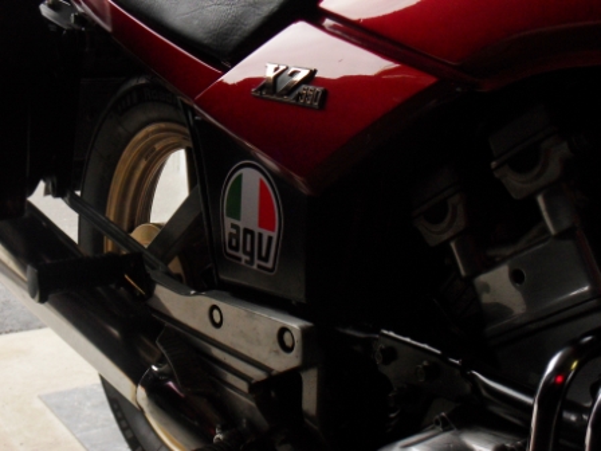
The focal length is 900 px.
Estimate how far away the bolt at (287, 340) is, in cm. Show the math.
Endpoints: (282, 327), (289, 352)
Physical span: about 2.4 cm
Apparent span = sqrt((289 - 282)^2 + (352 - 327)^2) = 26 px
Depth = focal length * physical span / apparent span = 900 * 2.4 / 26 = 83.1 cm
